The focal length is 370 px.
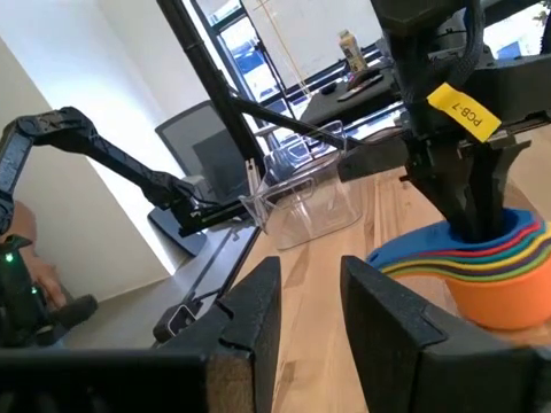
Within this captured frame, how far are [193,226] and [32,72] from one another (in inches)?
100.48

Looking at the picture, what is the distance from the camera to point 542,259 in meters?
0.24

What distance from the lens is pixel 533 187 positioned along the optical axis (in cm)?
41.4

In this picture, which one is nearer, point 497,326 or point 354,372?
point 497,326

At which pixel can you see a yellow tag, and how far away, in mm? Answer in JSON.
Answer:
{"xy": [460, 111], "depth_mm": 237}

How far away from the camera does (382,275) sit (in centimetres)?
9.1

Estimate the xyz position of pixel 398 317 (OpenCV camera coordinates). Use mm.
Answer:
(23, 21, 69)

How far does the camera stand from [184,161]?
7.858ft

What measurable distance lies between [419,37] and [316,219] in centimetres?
41.7

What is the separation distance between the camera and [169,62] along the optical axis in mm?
3337

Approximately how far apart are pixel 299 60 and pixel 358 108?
2.52m

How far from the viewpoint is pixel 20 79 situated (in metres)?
2.71

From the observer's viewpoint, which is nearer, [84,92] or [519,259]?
[519,259]

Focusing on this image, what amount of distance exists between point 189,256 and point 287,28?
2253 millimetres

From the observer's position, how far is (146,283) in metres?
3.38

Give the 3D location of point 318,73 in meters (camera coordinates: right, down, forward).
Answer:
(0.394, -1.205, 3.392)

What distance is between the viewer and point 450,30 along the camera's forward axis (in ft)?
0.79

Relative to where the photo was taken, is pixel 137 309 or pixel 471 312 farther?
pixel 137 309
